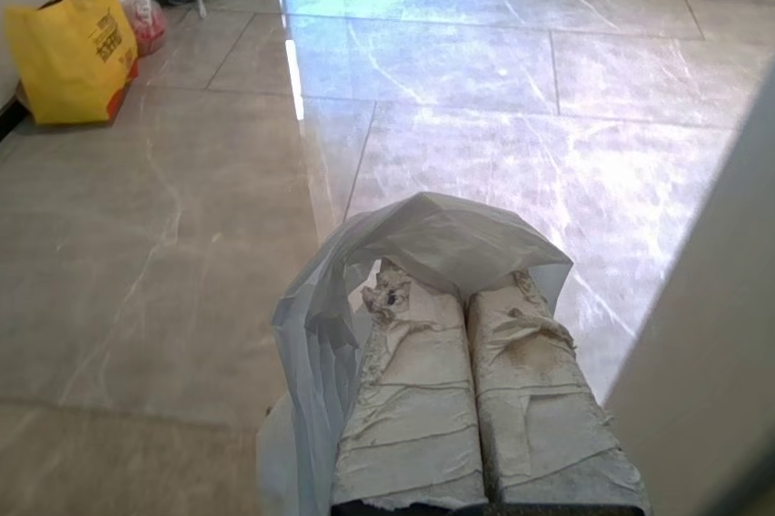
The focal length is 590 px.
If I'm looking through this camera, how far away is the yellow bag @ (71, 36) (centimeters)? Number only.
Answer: 116.0
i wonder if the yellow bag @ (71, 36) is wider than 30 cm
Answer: no
